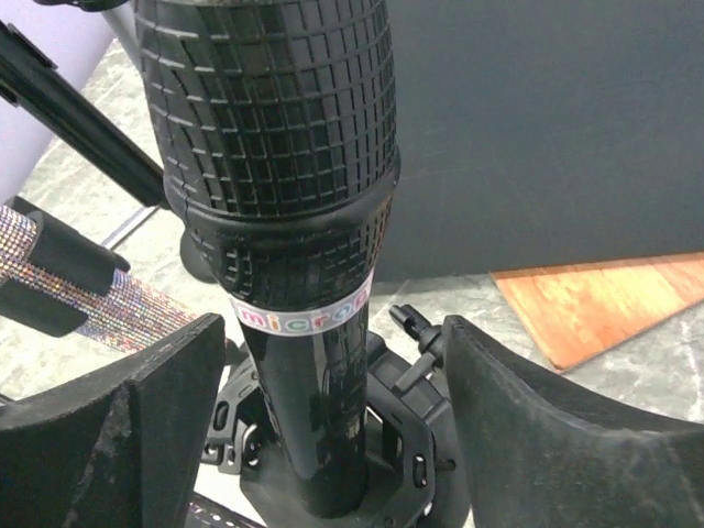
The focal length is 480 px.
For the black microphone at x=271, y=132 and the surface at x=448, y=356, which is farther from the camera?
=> The surface at x=448, y=356.
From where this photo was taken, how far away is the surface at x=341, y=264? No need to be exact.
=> 9 cm.
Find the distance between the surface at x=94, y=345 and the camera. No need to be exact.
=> 61 cm.
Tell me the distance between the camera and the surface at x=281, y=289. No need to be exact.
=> 9 cm.
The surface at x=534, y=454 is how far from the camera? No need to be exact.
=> 7 cm.
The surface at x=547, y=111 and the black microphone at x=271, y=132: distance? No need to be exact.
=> 33 cm.
